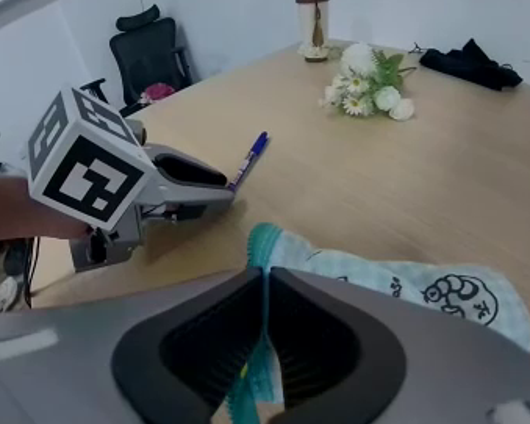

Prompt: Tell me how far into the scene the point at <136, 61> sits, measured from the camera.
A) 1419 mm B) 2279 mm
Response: A

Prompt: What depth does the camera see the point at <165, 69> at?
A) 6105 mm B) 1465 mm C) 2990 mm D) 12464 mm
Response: B

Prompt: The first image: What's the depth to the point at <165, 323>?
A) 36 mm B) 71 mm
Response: B

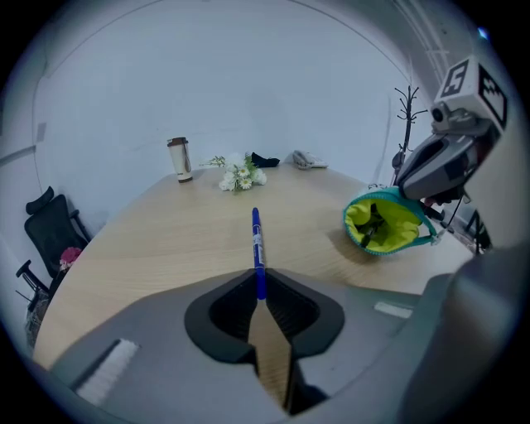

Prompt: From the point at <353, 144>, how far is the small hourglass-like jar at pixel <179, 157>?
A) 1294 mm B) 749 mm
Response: A

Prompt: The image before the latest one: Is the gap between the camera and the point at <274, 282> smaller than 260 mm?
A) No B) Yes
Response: B

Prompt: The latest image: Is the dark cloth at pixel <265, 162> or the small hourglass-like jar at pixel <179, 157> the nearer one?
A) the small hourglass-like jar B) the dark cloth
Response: A

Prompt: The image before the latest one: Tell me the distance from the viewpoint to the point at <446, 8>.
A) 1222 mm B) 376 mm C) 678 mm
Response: B

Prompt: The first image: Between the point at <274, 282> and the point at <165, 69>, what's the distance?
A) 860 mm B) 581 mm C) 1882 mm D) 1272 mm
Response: C

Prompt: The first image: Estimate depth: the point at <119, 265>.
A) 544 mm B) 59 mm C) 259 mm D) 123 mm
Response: C

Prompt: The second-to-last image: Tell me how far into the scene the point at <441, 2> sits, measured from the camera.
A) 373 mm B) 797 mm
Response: A

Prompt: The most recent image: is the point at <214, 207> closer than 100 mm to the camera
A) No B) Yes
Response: A

